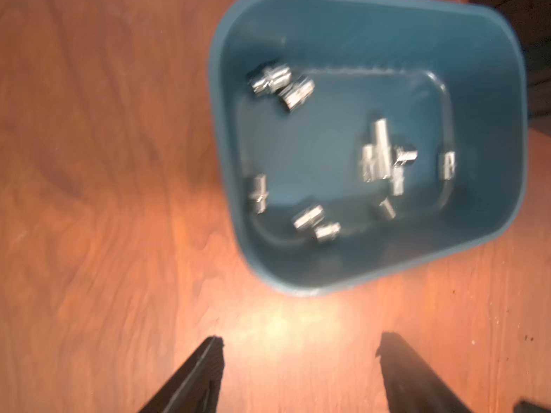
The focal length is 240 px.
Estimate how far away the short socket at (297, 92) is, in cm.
19.7
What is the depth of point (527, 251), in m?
0.32
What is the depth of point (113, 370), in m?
0.17
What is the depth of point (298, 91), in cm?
18.9
